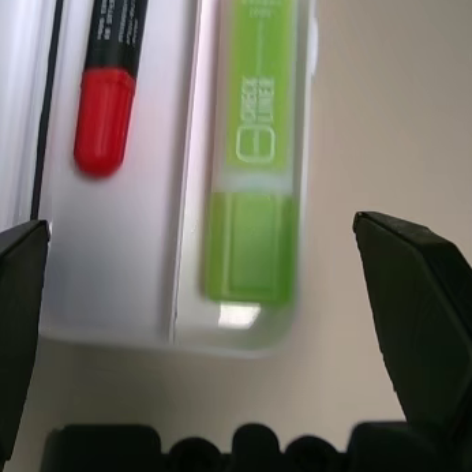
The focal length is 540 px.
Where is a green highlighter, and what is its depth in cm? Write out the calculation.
Location: (250, 251)
Endpoints: (216, 133), (295, 137)
Apparent span = sqrt((295 - 216)^2 + (137 - 133)^2) = 79 px
True span ≈ 2.5 cm
Distance = focal length * true span / apparent span = 540 * 2.5 / 79 = 17.1 cm
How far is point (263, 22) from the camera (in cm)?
17.0
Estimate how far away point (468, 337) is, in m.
0.07
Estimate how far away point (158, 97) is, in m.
0.17
